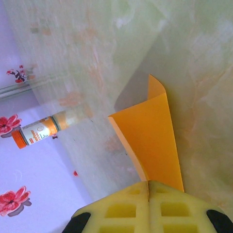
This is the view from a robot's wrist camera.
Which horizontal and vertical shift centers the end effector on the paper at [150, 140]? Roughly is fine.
0 cm right, 2 cm up
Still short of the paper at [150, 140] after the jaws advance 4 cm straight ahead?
no
